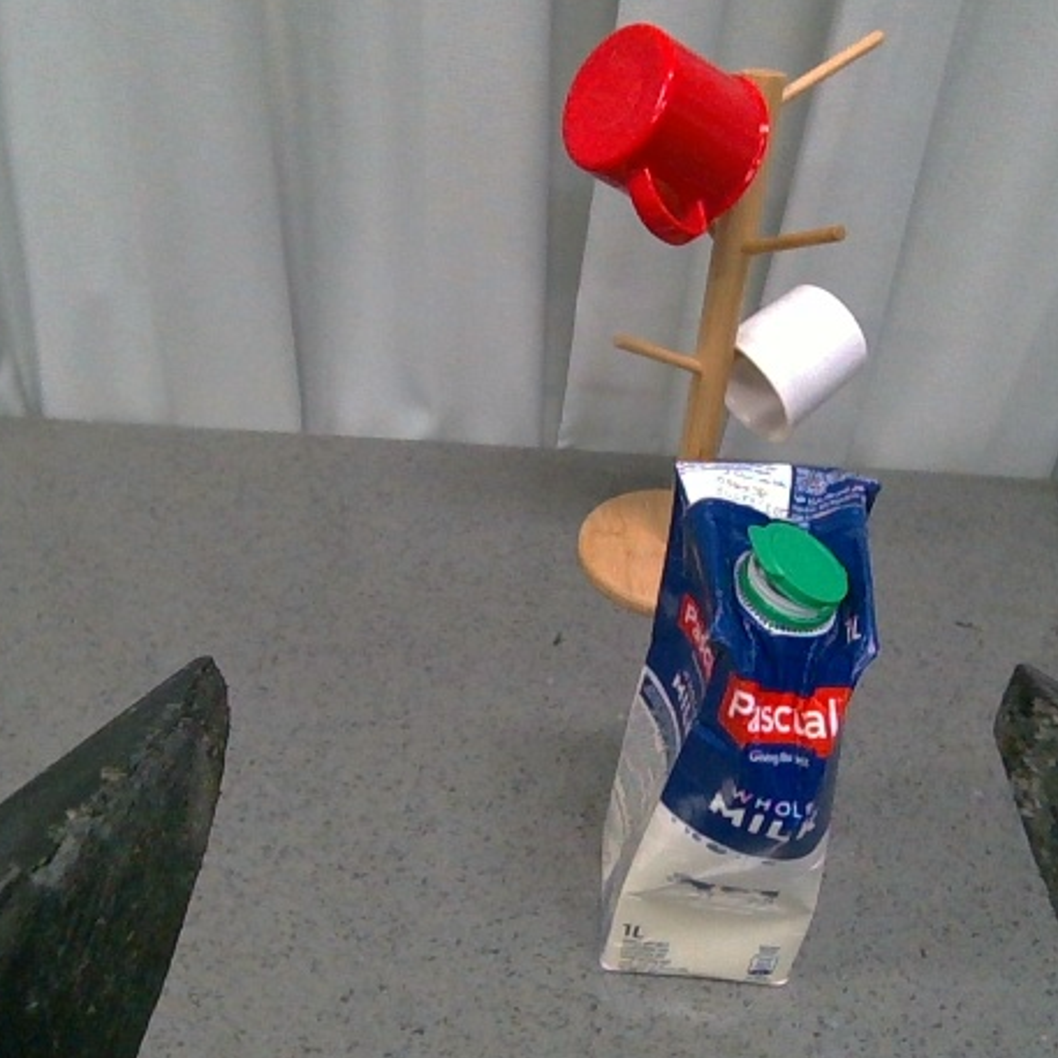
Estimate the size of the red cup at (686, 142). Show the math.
Real span: about 9.2 cm
Opposite edges: (591, 56), (742, 193)
Apparent span = sqrt((742 - 591)^2 + (193 - 56)^2) = 204 px
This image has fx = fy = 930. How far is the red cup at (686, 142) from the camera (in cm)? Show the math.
Depth = focal length * real span / apparent span = 930 * 9.2 / 204 = 41.9 cm
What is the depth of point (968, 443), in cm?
70.8
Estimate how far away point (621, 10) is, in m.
0.546
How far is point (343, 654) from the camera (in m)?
0.508
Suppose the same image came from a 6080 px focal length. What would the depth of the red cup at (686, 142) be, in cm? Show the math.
Depth = focal length * real span / apparent span = 6080 * 9.2 / 204 = 274.2 cm
